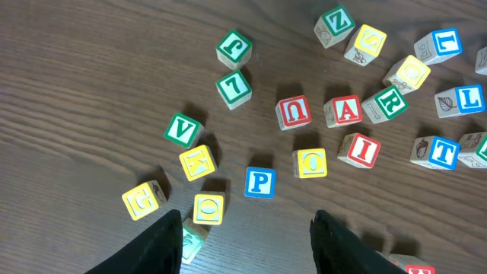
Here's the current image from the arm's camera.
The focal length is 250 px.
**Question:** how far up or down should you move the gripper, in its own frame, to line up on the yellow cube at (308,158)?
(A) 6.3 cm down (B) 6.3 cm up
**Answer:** (A) 6.3 cm down

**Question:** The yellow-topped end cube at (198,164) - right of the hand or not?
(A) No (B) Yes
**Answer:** (A) No

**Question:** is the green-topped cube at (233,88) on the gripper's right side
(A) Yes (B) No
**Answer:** (B) No

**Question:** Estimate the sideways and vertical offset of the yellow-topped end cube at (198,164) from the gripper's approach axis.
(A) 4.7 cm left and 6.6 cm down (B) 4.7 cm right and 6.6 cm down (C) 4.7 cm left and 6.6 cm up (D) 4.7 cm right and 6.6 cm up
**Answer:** (A) 4.7 cm left and 6.6 cm down

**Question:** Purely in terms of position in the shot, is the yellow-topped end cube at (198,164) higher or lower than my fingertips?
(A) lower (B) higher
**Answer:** (B) higher

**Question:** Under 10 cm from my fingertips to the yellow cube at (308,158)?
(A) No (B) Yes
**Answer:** (A) No

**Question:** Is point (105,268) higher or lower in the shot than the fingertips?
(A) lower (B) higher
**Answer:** (A) lower

